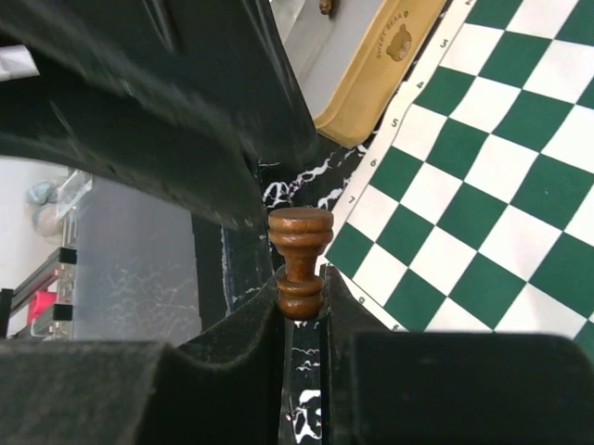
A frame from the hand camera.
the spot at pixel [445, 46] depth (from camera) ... 31.4 cm
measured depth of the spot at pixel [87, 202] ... 80.0 cm
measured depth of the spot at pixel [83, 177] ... 82.8 cm
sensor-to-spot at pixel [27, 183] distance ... 196.1 cm
